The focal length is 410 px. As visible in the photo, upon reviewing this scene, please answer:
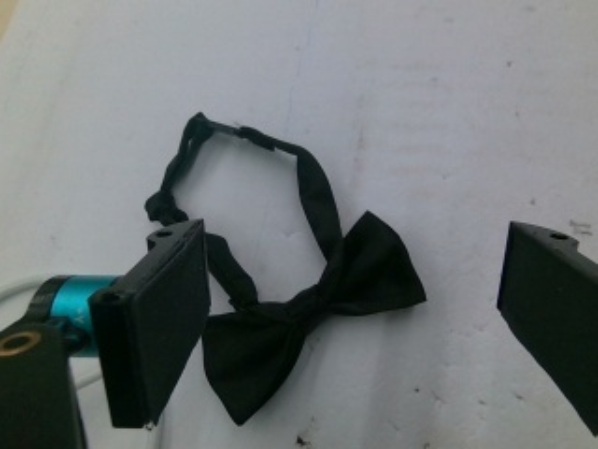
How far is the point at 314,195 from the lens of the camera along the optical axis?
179 millimetres

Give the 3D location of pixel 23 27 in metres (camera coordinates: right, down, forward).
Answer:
(-0.175, -0.126, 0.263)

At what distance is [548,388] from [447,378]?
0.038m

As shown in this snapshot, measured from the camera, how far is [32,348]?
6.1 cm

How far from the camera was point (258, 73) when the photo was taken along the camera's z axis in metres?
0.217

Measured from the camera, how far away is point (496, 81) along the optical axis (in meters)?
0.187

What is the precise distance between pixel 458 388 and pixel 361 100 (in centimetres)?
13.7

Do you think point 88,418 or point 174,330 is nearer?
point 174,330

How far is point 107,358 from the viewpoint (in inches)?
2.64

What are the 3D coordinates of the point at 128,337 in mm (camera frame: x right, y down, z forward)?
(-27, 18, 66)

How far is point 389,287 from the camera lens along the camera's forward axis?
163 millimetres

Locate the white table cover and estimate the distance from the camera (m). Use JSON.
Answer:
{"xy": [479, 113], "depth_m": 0.185}

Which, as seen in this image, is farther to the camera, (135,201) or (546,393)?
(135,201)

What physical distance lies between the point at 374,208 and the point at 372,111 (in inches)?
1.95

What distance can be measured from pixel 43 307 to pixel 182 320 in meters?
0.025

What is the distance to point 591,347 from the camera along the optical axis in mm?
70

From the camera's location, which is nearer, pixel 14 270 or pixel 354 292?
pixel 354 292

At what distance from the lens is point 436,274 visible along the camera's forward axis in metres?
0.172
